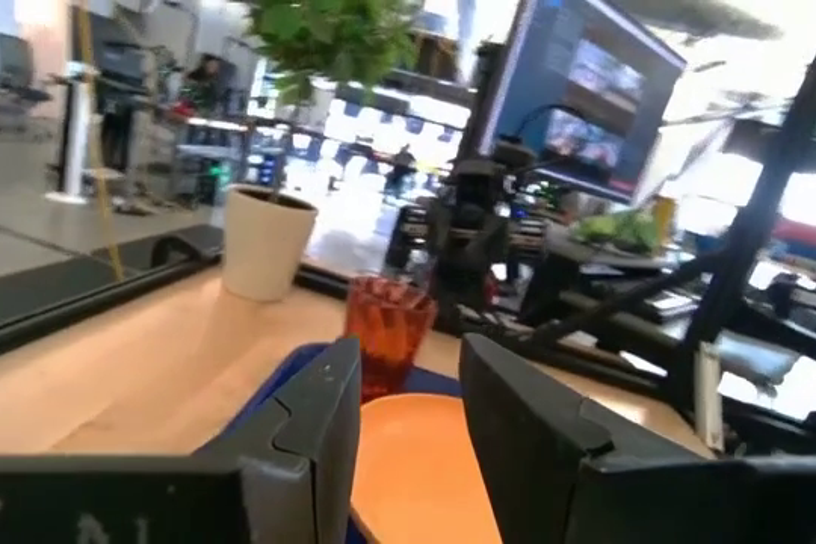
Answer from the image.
the cup at pixel <392, 310> along-axis offset from the gripper tips - 329 mm.
